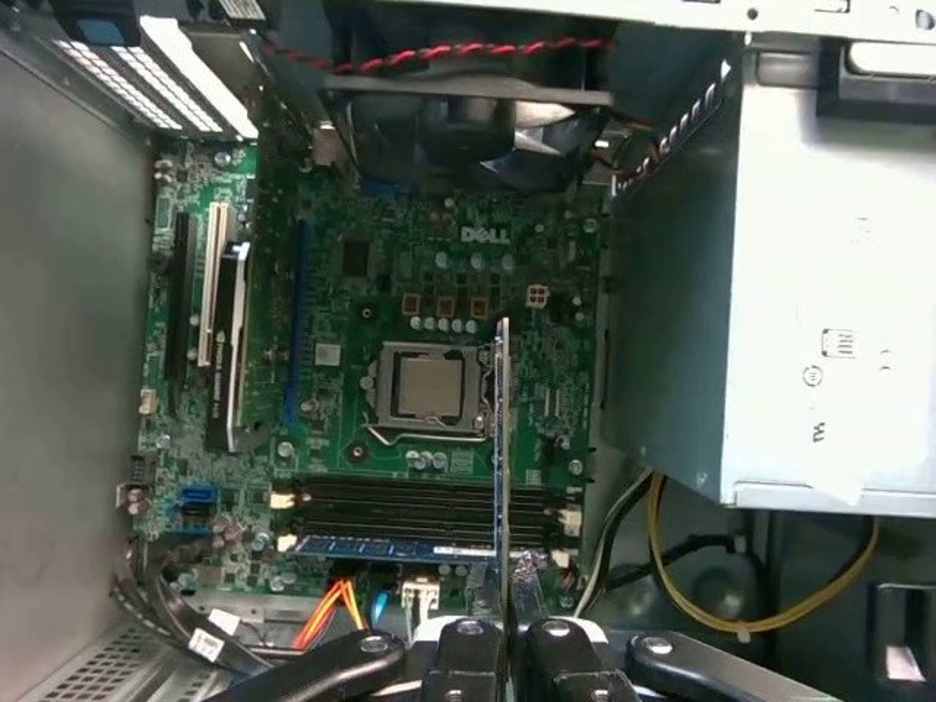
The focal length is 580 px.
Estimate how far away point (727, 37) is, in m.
0.185
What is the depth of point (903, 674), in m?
0.177
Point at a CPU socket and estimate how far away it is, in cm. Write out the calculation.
Pixel: (427, 383)
Opposite edges: (371, 384), (480, 391)
Size in the image = √((480 − 371)² + (391 − 384)²) = 109 px
Actual size ≈ 5.9 cm
Depth = focal length × actual size / size in the image = 580 × 5.9 / 109 = 31.4 cm
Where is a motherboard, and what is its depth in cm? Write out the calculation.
Pixel: (316, 395)
Opposite edges: (146, 341), (592, 385)
Size in the image = √((592 − 146)² + (385 − 341)²) = 448 px
Actual size ≈ 24.4 cm
Depth = focal length × actual size / size in the image = 580 × 24.4 / 448 = 31.6 cm
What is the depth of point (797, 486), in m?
0.174
